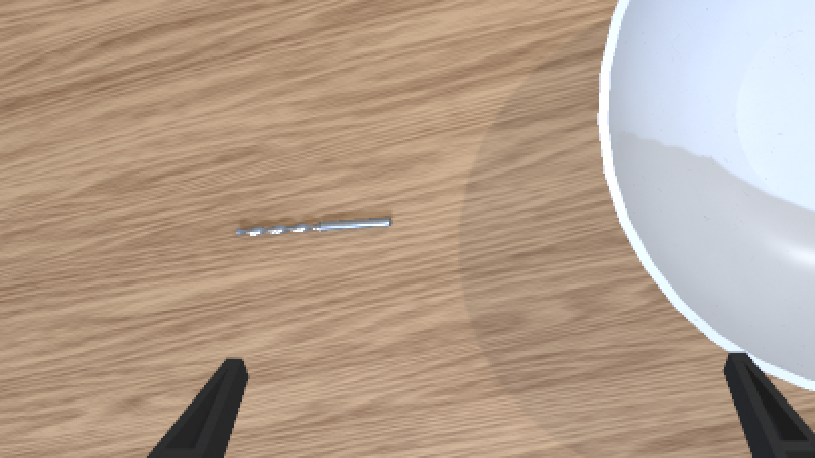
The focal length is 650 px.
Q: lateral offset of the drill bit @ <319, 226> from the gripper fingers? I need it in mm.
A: left: 66 mm
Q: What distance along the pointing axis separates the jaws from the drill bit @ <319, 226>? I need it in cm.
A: 12.3 cm
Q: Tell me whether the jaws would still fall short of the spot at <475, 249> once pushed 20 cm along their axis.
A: no
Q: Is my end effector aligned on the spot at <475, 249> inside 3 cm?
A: no
